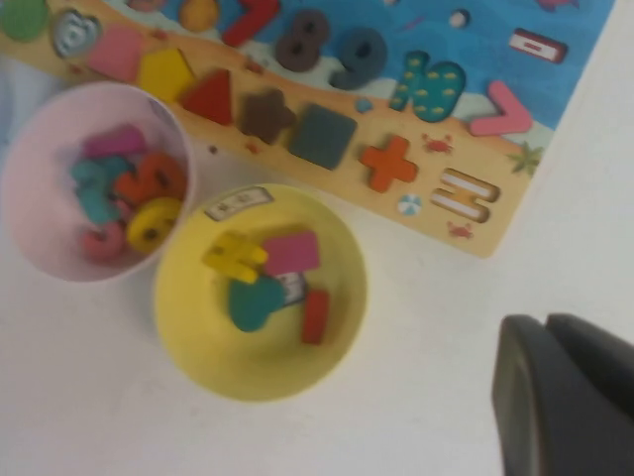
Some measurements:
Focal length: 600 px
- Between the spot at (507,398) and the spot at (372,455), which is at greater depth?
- the spot at (372,455)
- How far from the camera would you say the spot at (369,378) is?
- 35.2 centimetres
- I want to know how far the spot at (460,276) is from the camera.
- 34.9 centimetres
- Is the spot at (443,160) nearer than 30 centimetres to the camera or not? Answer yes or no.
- no
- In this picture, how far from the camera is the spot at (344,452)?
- 35.0 centimetres
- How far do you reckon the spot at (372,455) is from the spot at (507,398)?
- 25.4 centimetres
